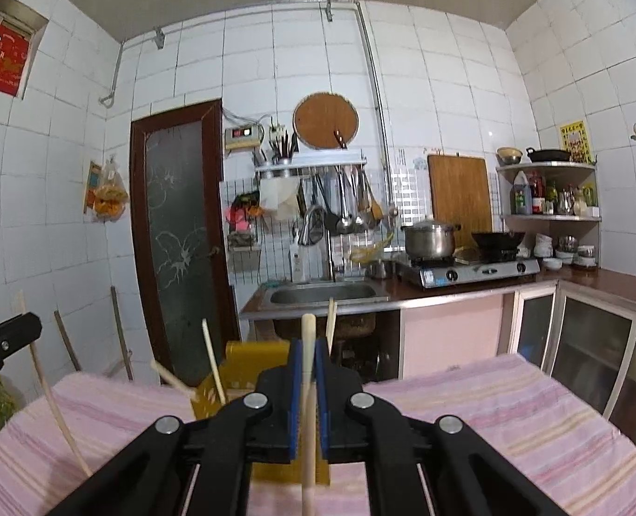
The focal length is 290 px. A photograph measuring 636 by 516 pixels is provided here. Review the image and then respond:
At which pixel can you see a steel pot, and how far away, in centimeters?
(429, 240), 122.1 centimeters

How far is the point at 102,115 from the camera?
4.576ft

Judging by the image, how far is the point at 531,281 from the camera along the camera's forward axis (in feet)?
3.65

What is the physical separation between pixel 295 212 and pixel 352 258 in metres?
0.40

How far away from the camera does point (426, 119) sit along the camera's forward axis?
155.8cm

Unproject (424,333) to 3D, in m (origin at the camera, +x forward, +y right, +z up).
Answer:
(1.109, 0.448, -0.309)

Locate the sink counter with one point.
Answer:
(324, 295)

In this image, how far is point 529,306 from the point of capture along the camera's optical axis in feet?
3.60

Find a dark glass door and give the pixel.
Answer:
(180, 244)

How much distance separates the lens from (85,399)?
390mm

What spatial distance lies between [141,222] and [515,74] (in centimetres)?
301.2

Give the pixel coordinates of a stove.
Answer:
(469, 272)

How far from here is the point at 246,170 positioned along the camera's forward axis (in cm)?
154.0

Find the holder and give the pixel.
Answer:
[254,360]

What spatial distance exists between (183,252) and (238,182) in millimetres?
542

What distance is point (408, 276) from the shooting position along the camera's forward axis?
4.264 feet

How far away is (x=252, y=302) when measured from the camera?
119.5 cm

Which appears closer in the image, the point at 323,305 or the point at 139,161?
the point at 323,305

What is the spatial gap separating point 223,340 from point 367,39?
7.130 feet

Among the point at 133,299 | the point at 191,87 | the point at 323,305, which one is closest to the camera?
the point at 323,305

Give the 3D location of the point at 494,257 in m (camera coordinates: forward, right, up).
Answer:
(1.282, 0.911, 0.013)

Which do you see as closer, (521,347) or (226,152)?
(521,347)
